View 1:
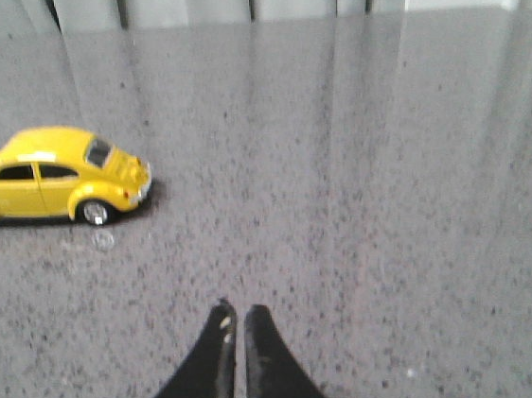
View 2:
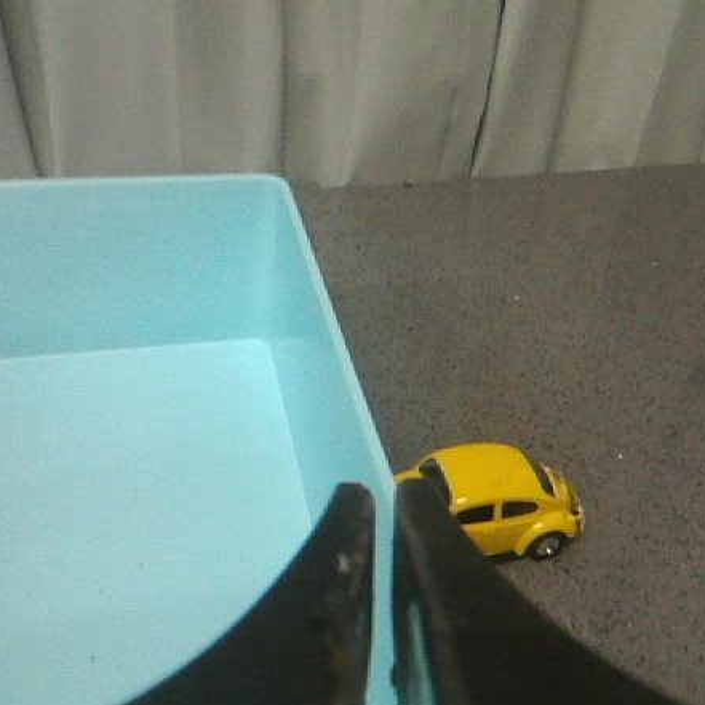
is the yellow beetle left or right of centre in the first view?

left

